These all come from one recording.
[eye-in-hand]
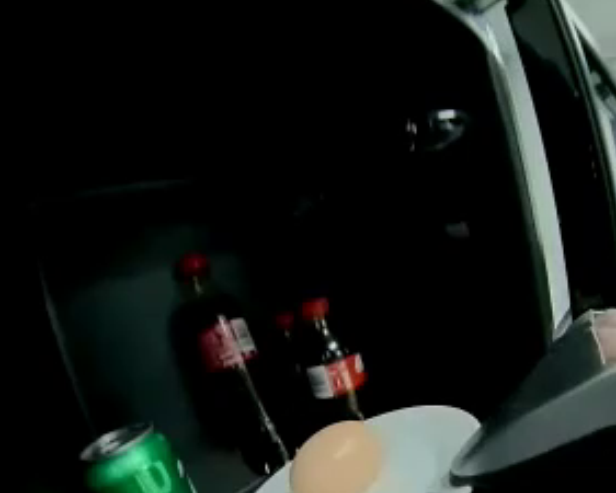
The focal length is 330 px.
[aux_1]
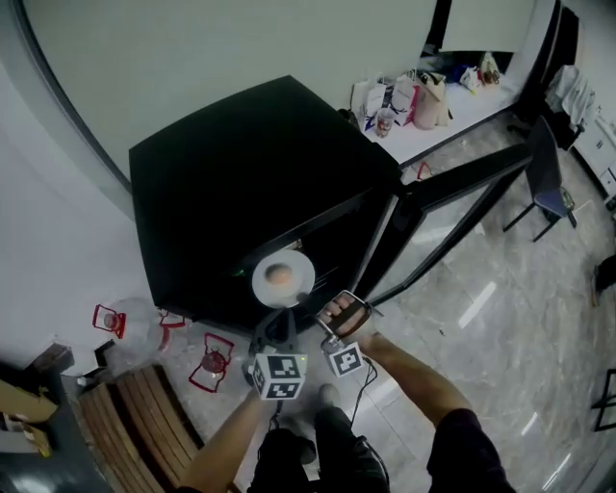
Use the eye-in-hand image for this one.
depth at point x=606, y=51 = 262.3 centimeters.
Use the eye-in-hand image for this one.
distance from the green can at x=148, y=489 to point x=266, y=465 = 17.9 centimeters.
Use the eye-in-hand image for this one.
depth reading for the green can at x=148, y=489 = 17.8 centimeters.
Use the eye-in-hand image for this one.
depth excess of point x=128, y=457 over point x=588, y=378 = 12.1 centimeters.
